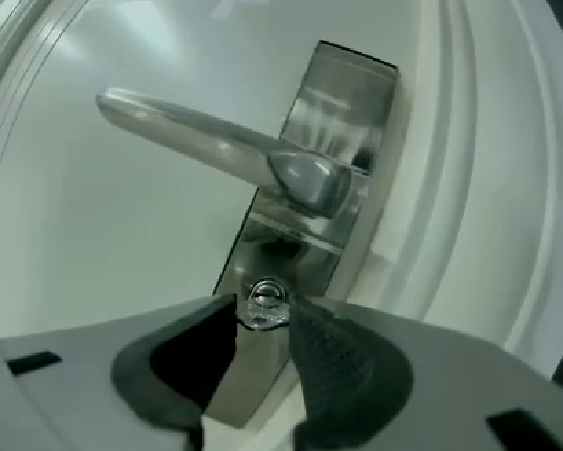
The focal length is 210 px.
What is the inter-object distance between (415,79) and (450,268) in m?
0.149

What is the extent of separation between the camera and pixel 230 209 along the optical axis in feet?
0.463

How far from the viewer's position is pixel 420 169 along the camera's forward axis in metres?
0.110

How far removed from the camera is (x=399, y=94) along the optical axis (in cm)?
13.3

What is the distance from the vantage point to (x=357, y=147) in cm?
13.1

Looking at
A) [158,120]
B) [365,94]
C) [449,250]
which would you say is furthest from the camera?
[365,94]

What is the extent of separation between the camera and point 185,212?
14.3cm

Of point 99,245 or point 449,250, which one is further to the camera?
point 99,245

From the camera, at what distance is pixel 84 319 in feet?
0.487

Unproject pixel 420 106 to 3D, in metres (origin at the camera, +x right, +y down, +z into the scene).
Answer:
(0.103, -0.082, 0.122)

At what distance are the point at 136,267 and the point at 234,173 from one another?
0.421ft

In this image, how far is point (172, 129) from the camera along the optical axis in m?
0.073

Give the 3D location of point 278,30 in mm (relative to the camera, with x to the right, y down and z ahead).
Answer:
(1, -171, 138)

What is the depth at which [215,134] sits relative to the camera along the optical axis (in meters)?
0.070

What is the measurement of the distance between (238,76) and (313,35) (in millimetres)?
78

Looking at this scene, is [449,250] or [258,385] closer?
[449,250]

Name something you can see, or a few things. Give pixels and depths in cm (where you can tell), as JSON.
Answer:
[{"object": "door handle", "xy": [193, 140], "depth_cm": 7.4}, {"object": "key", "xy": [267, 299]}, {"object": "lock plate", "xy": [335, 107], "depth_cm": 13.1}]

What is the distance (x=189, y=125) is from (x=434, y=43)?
0.651ft
